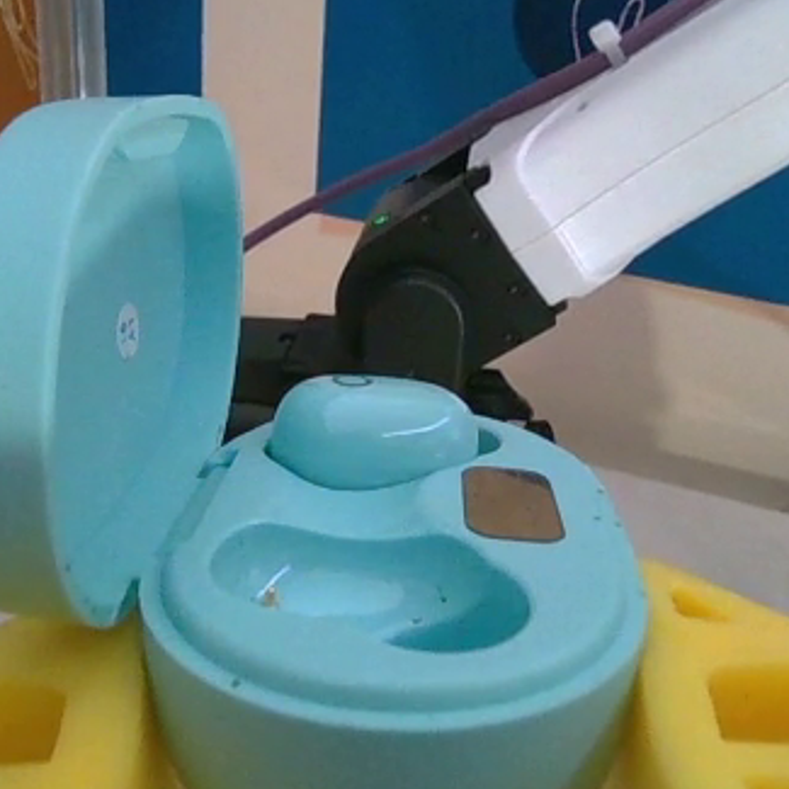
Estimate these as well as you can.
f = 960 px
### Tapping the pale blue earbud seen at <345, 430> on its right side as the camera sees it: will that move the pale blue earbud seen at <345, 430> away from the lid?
no

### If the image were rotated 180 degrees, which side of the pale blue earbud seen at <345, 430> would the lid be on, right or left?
right

